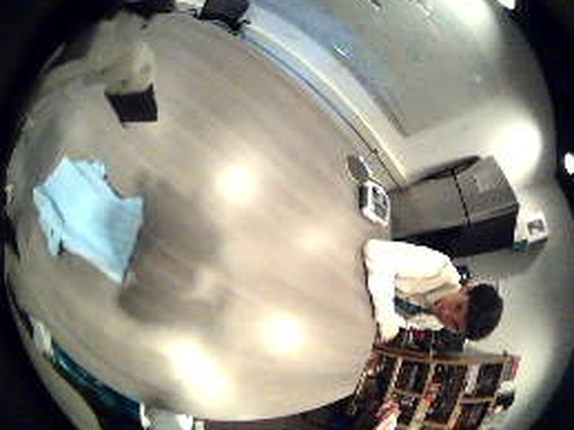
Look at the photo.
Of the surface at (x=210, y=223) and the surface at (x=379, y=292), the surface at (x=210, y=223) is lower.
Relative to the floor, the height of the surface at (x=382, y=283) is 2.4 inches.
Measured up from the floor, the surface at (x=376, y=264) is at 2.2 inches.
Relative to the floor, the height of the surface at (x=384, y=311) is 2.1 inches.
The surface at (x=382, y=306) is 1.9 inches above the floor.
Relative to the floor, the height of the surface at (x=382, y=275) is 2.5 inches.
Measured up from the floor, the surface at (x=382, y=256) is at 2.9 inches.
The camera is 13.8 inches above the floor.
